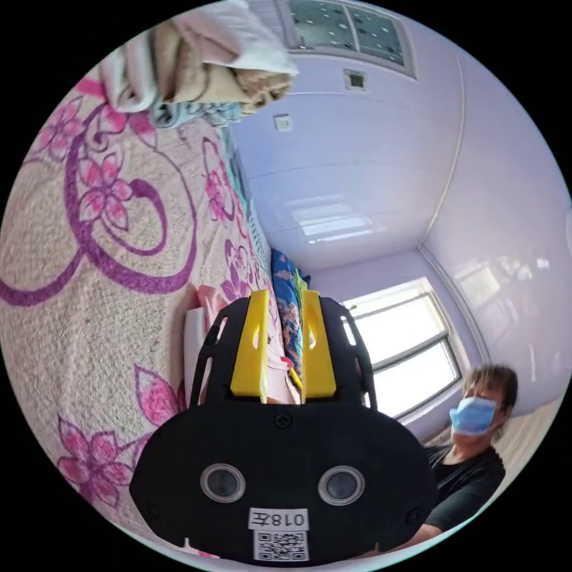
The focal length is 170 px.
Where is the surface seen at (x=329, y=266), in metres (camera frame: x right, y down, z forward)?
(0.632, -0.370, 2.447)

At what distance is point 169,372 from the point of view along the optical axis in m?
0.139

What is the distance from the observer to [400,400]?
1626 mm

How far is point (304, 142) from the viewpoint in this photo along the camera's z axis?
3.319 feet

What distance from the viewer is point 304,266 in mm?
2320

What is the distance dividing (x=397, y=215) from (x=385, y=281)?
953mm

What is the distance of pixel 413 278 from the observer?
2.192m

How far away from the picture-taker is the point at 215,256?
352mm

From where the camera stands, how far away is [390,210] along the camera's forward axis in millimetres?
1706

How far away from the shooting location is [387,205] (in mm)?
1639

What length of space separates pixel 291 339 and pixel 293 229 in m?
1.176

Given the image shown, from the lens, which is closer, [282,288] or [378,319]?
[282,288]

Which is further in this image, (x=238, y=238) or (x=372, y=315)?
(x=372, y=315)

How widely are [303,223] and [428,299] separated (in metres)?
2.217

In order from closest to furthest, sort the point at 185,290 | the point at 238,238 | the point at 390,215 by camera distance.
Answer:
the point at 185,290 < the point at 238,238 < the point at 390,215

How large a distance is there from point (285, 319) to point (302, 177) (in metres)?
1.237

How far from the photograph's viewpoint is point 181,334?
18.3 centimetres

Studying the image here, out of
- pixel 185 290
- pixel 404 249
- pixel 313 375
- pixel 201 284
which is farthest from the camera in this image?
pixel 404 249

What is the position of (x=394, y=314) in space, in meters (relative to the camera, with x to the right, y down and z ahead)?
(1.498, 0.320, 2.054)

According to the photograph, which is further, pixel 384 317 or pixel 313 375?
pixel 384 317

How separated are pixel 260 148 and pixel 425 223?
251.3cm

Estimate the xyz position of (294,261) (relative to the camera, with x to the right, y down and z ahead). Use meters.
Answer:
(0.093, -0.387, 2.181)

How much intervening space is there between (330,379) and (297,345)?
119.4 centimetres
